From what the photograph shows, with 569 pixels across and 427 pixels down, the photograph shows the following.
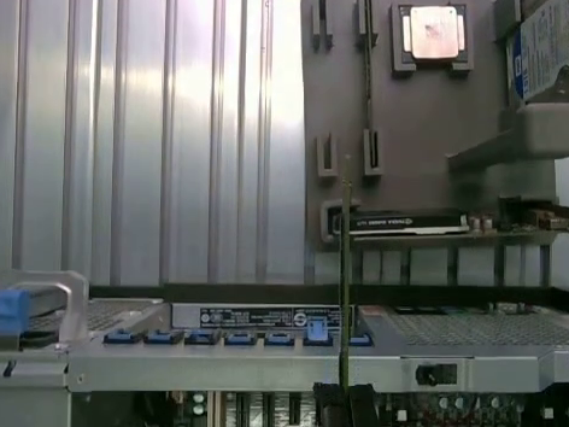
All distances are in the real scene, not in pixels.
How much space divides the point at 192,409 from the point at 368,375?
0.663ft

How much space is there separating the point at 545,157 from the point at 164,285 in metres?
0.29

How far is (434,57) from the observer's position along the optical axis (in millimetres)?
372

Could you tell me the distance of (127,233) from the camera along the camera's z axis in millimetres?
398

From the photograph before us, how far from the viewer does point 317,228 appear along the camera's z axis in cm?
38.8

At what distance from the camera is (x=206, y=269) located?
39.4 cm

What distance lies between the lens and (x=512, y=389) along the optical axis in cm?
21.6

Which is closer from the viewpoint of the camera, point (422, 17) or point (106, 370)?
point (106, 370)

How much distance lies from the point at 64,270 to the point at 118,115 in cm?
13.4

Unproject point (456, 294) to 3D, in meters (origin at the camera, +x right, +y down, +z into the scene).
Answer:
(0.138, 0.065, 0.370)

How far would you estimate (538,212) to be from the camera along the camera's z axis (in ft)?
1.09

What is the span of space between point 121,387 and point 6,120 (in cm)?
28.3

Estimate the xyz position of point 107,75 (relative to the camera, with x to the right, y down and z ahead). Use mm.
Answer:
(-145, -114, 404)

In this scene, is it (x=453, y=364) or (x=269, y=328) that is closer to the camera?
(x=453, y=364)

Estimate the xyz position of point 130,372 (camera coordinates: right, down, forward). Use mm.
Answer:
(-71, 74, 224)

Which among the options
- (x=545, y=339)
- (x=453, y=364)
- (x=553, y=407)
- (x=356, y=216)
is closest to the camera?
(x=453, y=364)

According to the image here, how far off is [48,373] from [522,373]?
0.734 ft

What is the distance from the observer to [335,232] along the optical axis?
337 mm

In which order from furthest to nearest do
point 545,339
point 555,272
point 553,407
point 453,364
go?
1. point 555,272
2. point 553,407
3. point 545,339
4. point 453,364

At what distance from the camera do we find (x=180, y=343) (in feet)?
0.81

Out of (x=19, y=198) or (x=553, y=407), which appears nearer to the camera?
(x=553, y=407)

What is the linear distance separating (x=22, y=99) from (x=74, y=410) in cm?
27.9

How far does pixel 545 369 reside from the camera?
22.2cm
